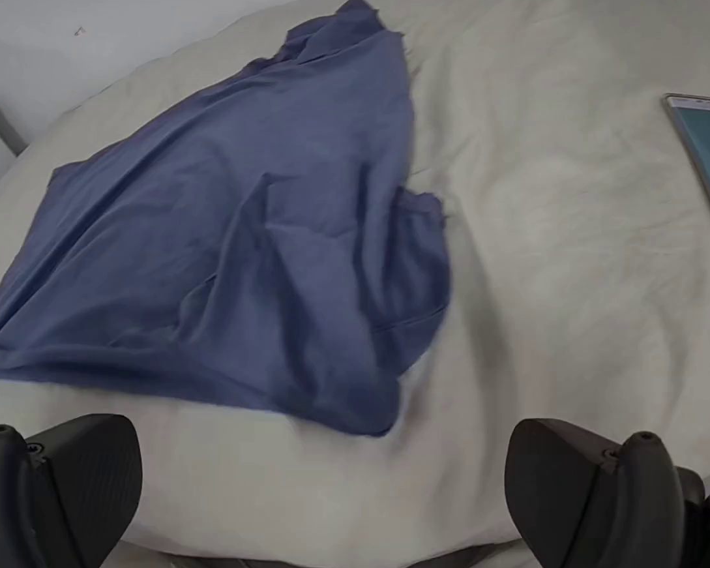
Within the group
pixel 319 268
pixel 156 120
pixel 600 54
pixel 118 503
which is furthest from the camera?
pixel 156 120

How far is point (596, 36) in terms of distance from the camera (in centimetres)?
29.3

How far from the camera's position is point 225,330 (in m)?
0.215

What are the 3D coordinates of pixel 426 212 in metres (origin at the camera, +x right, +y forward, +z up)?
(0.045, 0.224, 0.044)

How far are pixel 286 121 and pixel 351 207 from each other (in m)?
0.171

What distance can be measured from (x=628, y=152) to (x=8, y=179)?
1449 millimetres

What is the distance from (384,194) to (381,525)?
0.193 metres

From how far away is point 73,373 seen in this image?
0.240 m

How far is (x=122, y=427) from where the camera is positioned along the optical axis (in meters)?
0.080

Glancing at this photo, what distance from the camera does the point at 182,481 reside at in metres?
0.184

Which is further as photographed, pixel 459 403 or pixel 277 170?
pixel 277 170

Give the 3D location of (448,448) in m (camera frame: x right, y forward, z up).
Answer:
(0.044, 0.161, -0.077)

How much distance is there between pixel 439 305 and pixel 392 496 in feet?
0.330

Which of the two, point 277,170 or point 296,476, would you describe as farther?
point 277,170

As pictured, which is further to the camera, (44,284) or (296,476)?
(44,284)

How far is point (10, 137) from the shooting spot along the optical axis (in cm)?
108.7

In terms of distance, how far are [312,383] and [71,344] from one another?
0.223 m

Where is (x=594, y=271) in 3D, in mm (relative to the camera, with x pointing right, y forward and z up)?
(135, 182, 4)

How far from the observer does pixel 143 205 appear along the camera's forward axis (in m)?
0.340

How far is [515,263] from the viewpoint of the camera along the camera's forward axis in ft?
0.653

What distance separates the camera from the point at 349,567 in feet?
0.490

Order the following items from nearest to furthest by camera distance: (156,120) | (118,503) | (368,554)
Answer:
(118,503)
(368,554)
(156,120)

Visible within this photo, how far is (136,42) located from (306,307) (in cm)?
131.5
